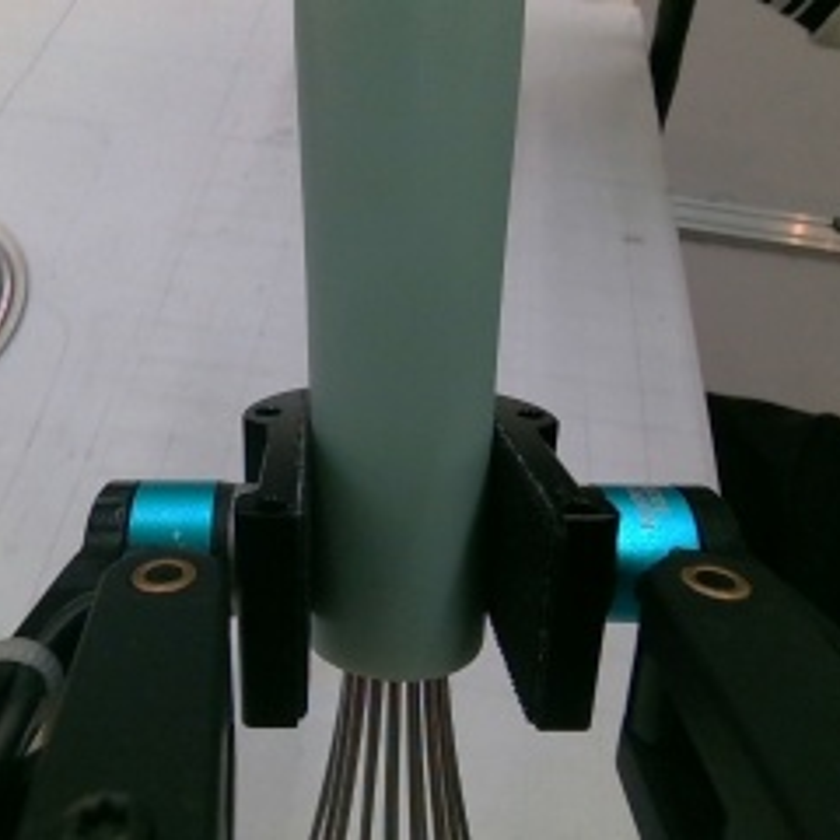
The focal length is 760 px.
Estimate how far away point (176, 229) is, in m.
0.378
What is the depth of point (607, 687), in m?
0.254
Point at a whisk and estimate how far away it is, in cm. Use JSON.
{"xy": [393, 750], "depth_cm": 9.0}
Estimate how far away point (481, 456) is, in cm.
9.2
